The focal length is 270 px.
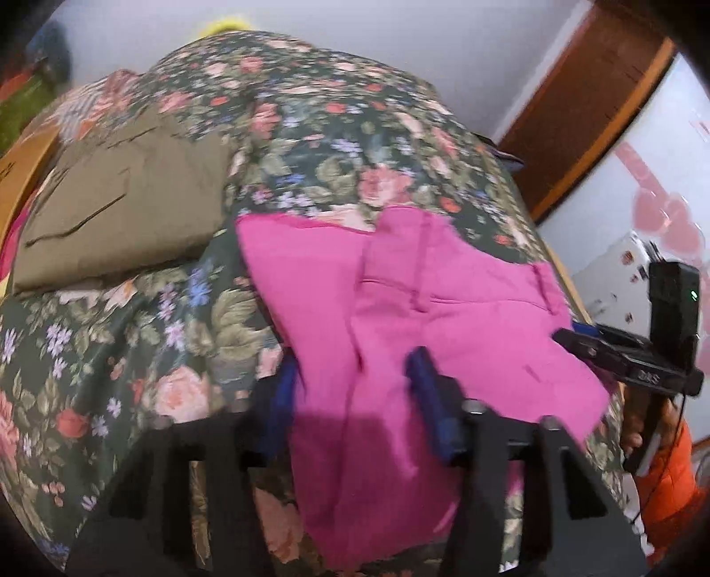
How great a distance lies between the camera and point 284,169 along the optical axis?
232 millimetres

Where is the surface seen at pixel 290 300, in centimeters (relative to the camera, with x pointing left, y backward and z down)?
(3.0, -12.3, 0.6)

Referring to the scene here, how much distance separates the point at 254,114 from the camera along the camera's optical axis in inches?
9.20

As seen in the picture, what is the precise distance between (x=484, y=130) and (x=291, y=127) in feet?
7.506

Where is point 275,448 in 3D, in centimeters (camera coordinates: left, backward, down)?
(2.4, -7.0, 4.9)

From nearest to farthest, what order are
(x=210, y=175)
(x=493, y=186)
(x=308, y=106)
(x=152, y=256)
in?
1. (x=152, y=256)
2. (x=210, y=175)
3. (x=308, y=106)
4. (x=493, y=186)

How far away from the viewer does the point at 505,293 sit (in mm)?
161

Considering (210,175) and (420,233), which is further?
(210,175)

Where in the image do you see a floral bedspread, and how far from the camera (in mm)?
(310,132), 247 mm

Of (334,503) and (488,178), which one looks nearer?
(334,503)

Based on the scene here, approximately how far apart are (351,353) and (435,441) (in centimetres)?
5.3

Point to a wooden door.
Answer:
[590, 102]

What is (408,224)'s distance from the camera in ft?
0.517

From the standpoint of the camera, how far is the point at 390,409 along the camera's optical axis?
0.097m

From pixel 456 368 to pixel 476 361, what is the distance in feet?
0.043

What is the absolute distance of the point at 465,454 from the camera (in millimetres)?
62

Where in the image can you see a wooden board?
[17, 177]

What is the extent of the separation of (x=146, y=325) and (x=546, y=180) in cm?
225.9

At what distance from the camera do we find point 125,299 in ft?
0.432

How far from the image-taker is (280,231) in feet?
0.486
